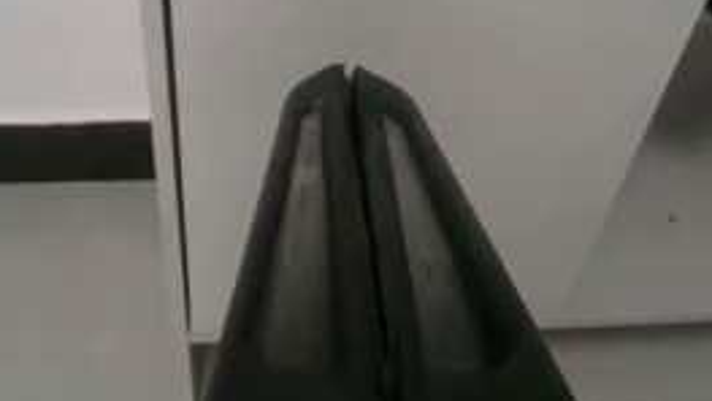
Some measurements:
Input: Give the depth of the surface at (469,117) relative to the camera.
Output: 375 millimetres.
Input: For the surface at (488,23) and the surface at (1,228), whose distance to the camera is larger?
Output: The surface at (1,228).
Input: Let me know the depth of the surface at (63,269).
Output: 623 millimetres.
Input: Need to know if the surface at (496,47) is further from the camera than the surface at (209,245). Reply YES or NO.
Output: NO.
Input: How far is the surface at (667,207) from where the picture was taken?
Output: 584 millimetres.
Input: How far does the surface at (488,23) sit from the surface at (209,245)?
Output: 166 millimetres.
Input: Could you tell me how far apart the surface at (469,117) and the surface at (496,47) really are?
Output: 38 millimetres.
